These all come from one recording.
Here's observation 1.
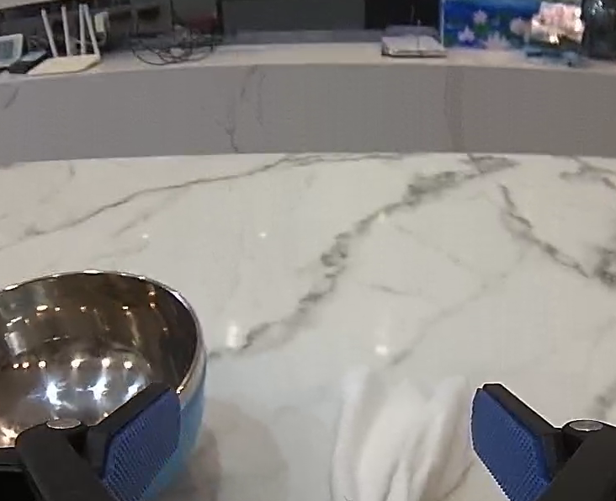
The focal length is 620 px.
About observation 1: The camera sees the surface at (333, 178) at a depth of 57.2 cm.
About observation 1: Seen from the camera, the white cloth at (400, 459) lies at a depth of 27.7 cm.
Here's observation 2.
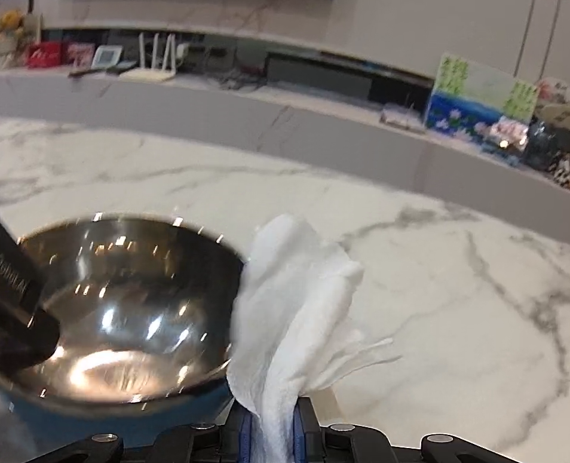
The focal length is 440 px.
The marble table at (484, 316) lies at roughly 34.0 cm from the camera.
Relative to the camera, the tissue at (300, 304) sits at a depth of 14.9 cm.
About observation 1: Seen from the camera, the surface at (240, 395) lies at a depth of 32.1 cm.
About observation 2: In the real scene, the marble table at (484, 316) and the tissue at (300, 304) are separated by 25.3 cm, point to point.
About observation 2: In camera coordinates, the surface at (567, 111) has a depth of 131.0 cm.
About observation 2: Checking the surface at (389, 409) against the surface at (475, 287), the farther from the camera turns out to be the surface at (475, 287).
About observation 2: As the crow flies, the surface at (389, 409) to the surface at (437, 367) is 5.8 cm.
